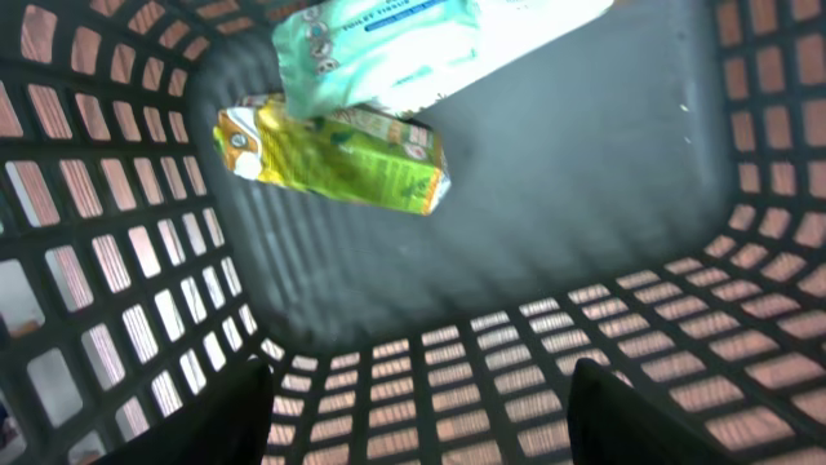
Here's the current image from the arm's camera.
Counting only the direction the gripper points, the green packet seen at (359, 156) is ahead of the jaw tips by 16.3 cm.
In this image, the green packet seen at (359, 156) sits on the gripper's left.
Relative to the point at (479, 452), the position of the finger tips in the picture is higher.
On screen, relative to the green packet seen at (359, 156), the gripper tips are lower.
